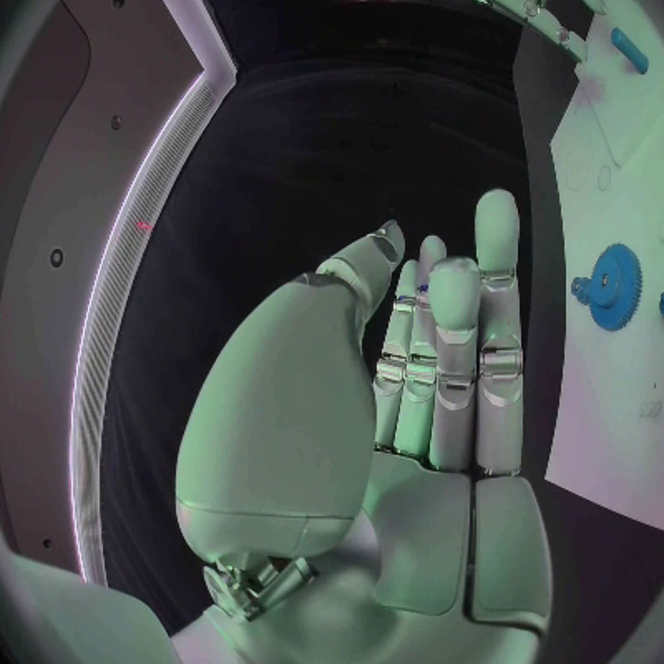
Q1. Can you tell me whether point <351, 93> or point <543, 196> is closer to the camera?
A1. Looking at point <351, 93> and point <543, 196>, the camera sits closer to point <543, 196>.

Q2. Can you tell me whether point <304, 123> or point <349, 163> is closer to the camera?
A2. Looking at point <304, 123> and point <349, 163>, the camera sits closer to point <349, 163>.

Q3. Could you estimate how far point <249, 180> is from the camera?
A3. Point <249, 180> sits 83.4 centimeters from the camera.

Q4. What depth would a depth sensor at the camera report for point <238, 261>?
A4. The distance from the camera to point <238, 261> is 76.5 centimeters.

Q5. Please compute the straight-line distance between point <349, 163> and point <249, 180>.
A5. Between point <349, 163> and point <249, 180>, the distance is 43.2 centimeters.

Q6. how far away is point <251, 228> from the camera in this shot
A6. The depth of point <251, 228> is 77.5 centimeters.

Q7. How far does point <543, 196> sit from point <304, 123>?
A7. The Euclidean distance from point <304, 123> to point <543, 196> measures 91.2 centimeters.

